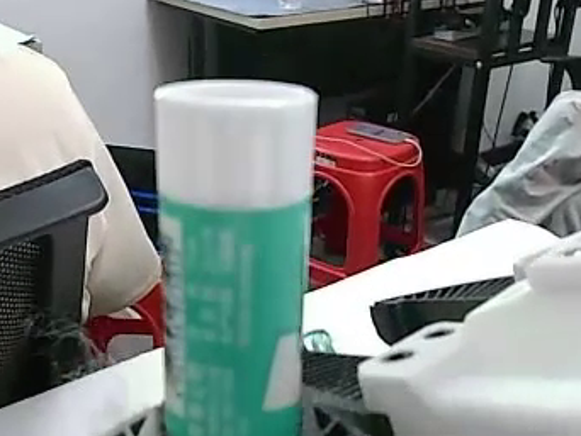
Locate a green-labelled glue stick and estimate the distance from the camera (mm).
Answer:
[231, 289], 98 mm

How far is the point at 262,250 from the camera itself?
98mm

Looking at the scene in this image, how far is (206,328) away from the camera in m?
0.101

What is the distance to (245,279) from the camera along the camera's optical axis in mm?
98

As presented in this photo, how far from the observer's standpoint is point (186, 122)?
0.096 metres

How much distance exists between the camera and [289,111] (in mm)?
98

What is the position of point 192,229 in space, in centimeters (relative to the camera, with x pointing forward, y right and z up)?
(9.7, -1.2, -0.1)

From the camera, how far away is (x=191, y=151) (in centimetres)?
9.6

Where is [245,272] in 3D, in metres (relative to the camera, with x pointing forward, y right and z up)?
(0.098, -0.006, -0.007)

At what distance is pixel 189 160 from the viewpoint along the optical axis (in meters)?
0.096

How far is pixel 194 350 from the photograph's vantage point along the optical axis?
0.103 metres
